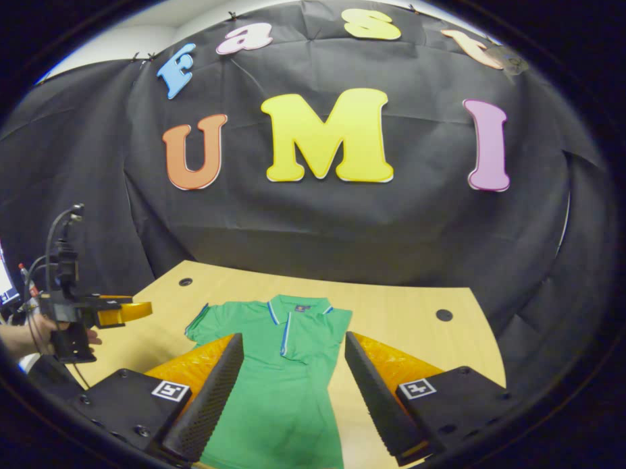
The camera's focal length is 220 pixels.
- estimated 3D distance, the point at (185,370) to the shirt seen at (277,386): 34.8 centimetres
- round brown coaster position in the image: No round brown coaster visible
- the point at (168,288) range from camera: 62.5 centimetres
